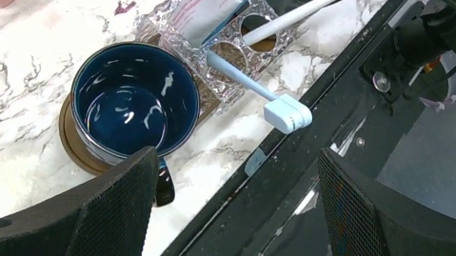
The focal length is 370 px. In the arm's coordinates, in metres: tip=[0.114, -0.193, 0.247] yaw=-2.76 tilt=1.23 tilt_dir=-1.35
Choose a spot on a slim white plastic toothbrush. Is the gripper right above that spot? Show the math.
Slim white plastic toothbrush: pixel (286, 113)
Spot straight below the gripper: (166, 189)
Gap right in the image ≈ 0.063 m
Gap up in the image ≈ 0.046 m
Image right, in the arm's axes = (cos(yaw), sin(yaw)) = (cos(-2.76), sin(-2.76)) = (-0.928, -0.372)
Image up, in the arm's axes = (-sin(yaw), cos(yaw)) = (0.372, -0.928)
Move = gap right × image right + gap up × image up = 0.063 × (-0.928, -0.372) + 0.046 × (0.372, -0.928) = (-0.041, -0.066) m
Target = tip + move = (0.114, -0.193) + (-0.041, -0.066) = (0.073, -0.259) m
Distance to move = √((-0.041)² + (-0.066)²) = 0.078 m
Lined up (within 0.02 m)? 0.078 ≥ 0.02, so no
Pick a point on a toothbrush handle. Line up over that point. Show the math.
Toothbrush handle: pixel (216, 61)
Spot straight below the gripper: (166, 189)
Gap right in the image ≈ 0.032 m
Gap up in the image ≈ 0.104 m
Image right, in the arm's axes = (cos(yaw), sin(yaw)) = (cos(-2.76), sin(-2.76)) = (-0.928, -0.372)
Image up, in the arm's axes = (-sin(yaw), cos(yaw)) = (0.372, -0.928)
Move = gap right × image right + gap up × image up = 0.032 × (-0.928, -0.372) + 0.104 × (0.372, -0.928) = (0.009, -0.108) m
Target = tip + move = (0.114, -0.193) + (0.009, -0.108) = (0.123, -0.301) m
Distance to move = √(0.009² + (-0.108)²) = 0.108 m
Lined up before moving (within 0.02 m)? 0.108 ≥ 0.02, so no
